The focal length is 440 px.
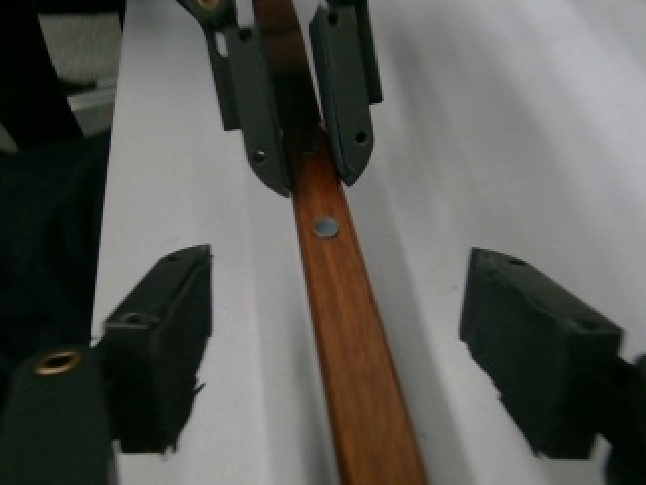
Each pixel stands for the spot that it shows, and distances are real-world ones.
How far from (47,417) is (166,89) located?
189 millimetres

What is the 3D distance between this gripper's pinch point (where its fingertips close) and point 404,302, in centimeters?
4.6

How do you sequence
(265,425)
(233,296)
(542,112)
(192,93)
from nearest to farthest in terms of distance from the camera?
(265,425) → (233,296) → (542,112) → (192,93)

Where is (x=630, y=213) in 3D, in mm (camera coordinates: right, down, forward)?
(106, -10, 159)

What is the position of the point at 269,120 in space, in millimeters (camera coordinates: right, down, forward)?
(-14, -31, 110)

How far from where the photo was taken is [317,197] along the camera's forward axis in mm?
118

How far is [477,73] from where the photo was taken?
19.7 cm

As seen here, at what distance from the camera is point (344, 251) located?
0.360 feet

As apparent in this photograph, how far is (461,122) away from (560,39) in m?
0.068

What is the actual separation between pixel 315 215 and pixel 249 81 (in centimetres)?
3.7

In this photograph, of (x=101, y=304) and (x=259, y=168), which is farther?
(x=101, y=304)

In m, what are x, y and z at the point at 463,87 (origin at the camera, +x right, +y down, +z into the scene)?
(0.060, -0.067, 0.193)

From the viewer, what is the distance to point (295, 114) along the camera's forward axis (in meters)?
0.130

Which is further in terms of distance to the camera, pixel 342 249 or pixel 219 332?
pixel 219 332

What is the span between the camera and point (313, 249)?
4.33 inches

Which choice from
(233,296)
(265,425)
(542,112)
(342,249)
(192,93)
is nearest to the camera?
(342,249)

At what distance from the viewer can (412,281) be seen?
5.98 inches

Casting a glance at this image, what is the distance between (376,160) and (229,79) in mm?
87

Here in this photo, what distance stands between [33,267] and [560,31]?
0.289m

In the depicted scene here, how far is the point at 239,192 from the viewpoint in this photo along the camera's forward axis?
0.176m

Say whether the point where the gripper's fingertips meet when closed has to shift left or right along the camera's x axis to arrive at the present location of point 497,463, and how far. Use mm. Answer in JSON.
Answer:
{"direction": "right", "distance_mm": 47}

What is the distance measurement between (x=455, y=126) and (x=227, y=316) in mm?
118

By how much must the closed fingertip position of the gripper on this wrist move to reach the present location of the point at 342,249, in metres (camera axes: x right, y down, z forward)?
(0.003, -0.005, -0.003)

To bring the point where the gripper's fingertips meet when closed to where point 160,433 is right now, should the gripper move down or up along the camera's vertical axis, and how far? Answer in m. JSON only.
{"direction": "down", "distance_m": 0.024}

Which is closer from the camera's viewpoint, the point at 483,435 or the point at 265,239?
the point at 483,435

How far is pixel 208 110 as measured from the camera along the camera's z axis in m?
0.200

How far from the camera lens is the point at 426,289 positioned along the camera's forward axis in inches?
5.92
